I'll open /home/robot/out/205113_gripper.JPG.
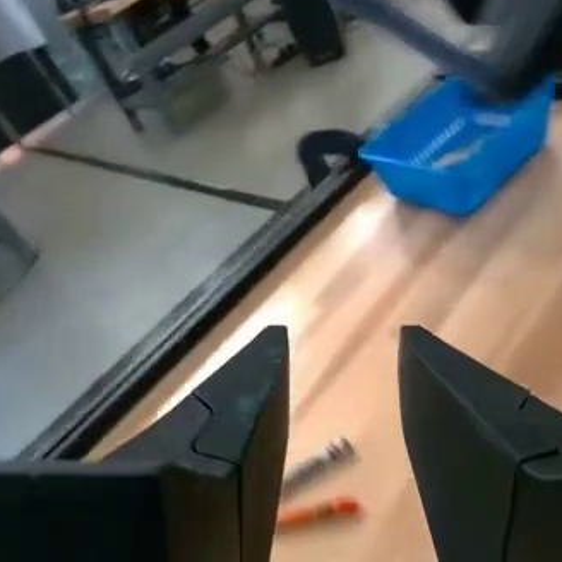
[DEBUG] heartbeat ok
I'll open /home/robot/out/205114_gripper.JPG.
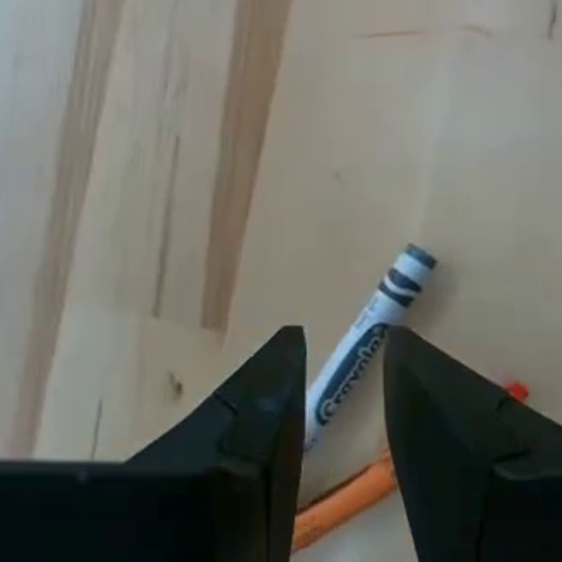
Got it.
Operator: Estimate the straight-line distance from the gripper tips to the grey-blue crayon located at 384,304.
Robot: 1.0 inches
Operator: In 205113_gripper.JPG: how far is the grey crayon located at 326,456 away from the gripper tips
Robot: 10.3 inches
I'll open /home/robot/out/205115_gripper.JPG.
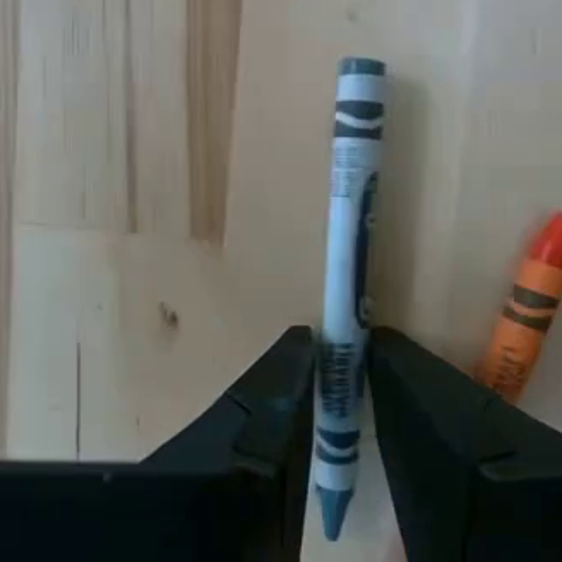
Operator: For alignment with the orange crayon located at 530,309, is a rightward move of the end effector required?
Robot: yes
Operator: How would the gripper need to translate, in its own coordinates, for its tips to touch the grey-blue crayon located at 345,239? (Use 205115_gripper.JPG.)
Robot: 0.1 inches to the left, 1.1 inches up, 0.4 inches back
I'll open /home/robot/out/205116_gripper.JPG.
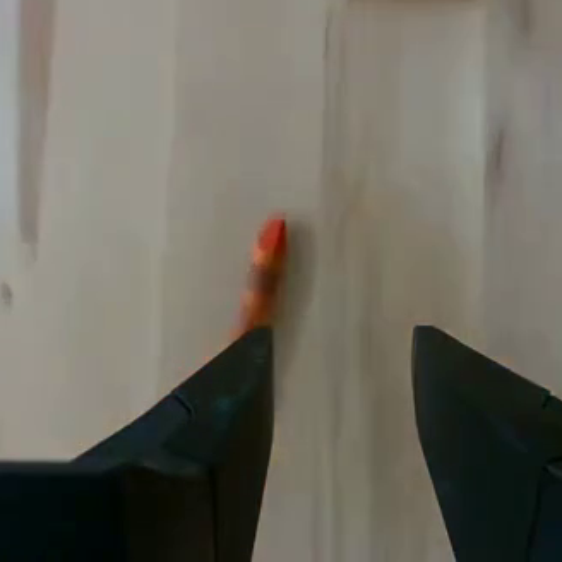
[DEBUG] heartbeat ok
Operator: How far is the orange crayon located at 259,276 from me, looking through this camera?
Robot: 6.1 inches
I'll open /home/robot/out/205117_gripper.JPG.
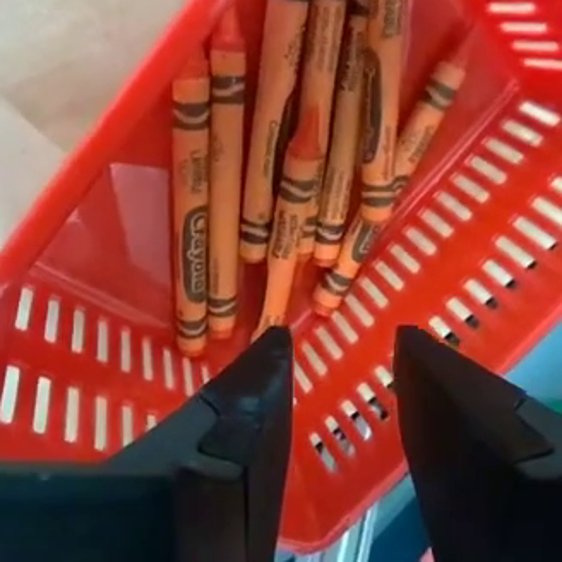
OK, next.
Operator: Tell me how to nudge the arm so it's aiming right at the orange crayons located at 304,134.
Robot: 0.3 inches to the left, 1.4 inches up
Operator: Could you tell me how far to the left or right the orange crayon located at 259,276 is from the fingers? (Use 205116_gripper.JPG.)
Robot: 0.8 inches to the left
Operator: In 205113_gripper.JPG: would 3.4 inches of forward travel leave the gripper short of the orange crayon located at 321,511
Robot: yes
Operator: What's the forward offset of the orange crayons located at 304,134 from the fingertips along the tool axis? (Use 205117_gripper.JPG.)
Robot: 2.0 inches
